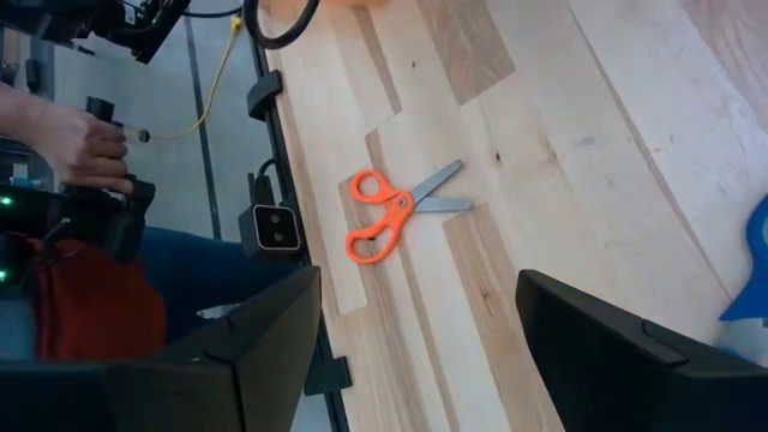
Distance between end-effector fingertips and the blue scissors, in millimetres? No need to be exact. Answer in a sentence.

Measured from the fingertips, the blue scissors is 175 mm away.

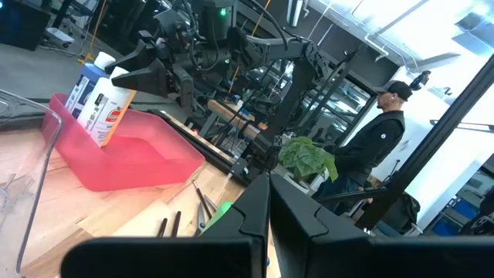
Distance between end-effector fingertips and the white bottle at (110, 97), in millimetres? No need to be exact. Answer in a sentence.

Measured from the fingertips, the white bottle at (110, 97) is 351 mm away.

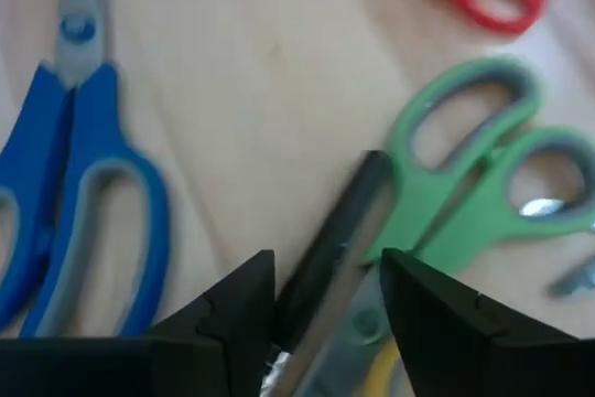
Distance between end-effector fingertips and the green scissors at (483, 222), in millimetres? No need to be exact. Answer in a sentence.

Measured from the fingertips, the green scissors at (483, 222) is 57 mm away.

